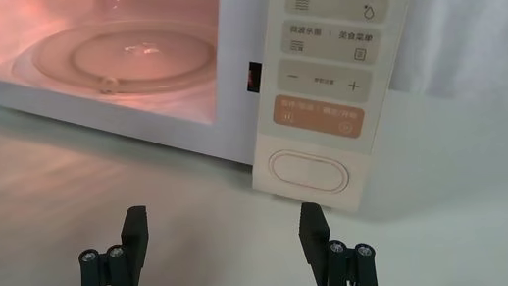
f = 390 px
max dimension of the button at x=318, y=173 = 5.7 centimetres
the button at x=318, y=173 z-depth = 28.0 centimetres
